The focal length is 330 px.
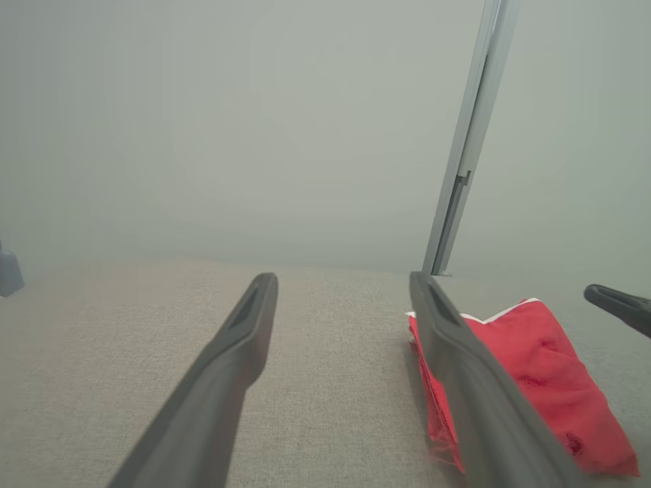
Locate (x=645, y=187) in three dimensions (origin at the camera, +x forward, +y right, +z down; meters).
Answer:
(0.772, 0.806, -0.145)

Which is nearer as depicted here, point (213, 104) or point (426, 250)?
point (213, 104)

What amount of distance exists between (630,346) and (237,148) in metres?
0.709

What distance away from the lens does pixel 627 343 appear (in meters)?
0.369

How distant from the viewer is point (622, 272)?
86.2 cm

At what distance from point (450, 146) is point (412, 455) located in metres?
0.654

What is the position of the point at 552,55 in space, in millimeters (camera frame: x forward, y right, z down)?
(664, 471, -395)

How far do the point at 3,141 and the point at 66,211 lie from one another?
6.24 inches

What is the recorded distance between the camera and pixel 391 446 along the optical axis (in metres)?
0.228

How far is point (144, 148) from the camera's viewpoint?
67.3 centimetres

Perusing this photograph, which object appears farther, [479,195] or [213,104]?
[479,195]

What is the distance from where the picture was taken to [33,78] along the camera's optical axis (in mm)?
606

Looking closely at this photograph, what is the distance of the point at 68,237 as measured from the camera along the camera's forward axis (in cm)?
72.7

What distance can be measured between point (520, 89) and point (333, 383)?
736mm

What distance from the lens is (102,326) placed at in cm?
32.8

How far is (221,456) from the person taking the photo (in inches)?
2.44

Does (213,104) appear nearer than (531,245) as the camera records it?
Yes

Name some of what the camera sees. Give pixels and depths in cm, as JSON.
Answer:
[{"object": "bare bench", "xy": [85, 353], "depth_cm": 29.1}, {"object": "garment", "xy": [538, 367], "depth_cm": 24.0}]
